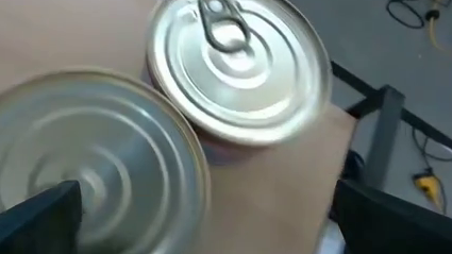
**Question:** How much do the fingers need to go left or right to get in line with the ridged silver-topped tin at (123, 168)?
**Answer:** left 3.1 cm

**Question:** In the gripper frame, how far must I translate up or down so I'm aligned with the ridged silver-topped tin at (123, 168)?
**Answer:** up 0.3 cm

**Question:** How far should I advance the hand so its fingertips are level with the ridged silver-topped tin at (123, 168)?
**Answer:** 1.5 cm

